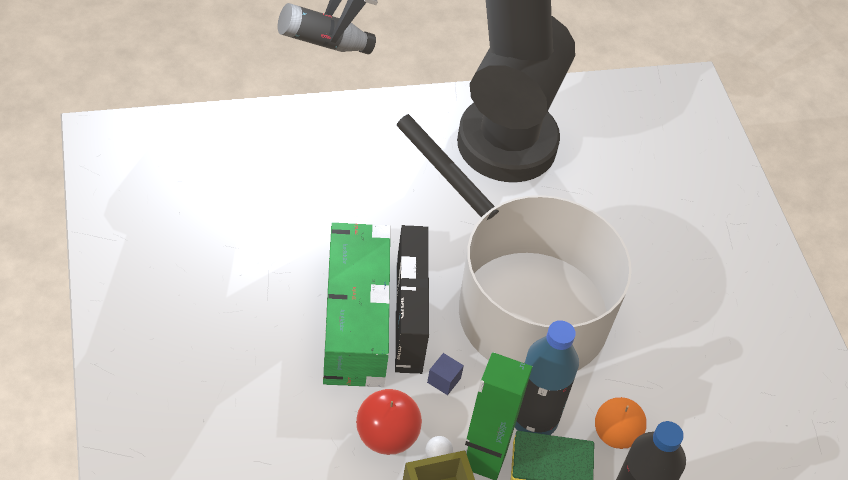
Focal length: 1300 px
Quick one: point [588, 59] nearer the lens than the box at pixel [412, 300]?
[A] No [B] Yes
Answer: A
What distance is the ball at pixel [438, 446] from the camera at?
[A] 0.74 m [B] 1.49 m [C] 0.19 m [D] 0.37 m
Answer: B
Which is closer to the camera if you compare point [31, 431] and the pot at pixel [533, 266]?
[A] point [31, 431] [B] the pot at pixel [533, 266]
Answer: B
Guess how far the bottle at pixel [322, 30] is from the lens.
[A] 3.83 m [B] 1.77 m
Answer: B
